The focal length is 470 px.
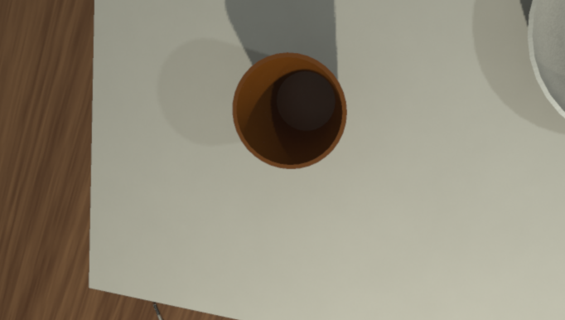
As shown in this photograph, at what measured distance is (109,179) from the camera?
44.3 centimetres

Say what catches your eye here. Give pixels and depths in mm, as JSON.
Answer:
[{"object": "cup", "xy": [289, 110], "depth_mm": 391}, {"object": "bolt", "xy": [158, 314], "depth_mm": 462}]

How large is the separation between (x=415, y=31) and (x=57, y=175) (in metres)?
0.349

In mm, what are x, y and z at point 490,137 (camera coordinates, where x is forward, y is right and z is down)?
(368, 165, -18)

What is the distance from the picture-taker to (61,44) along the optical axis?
1.391ft

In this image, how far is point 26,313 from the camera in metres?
0.498

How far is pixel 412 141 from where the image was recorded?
0.381m

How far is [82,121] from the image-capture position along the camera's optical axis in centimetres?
43.7

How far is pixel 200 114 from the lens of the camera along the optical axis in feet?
1.351

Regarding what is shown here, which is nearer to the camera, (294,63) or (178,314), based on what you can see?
(294,63)

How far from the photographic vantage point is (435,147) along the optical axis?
37.8 centimetres

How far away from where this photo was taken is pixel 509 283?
1.279 feet

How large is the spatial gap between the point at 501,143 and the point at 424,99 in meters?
0.070

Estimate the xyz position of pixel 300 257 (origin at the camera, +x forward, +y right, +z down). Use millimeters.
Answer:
(422, 16, 88)

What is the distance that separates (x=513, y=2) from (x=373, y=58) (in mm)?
109

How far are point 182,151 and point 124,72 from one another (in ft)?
0.279

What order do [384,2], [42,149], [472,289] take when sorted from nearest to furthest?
[384,2], [472,289], [42,149]

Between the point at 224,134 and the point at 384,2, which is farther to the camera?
the point at 224,134
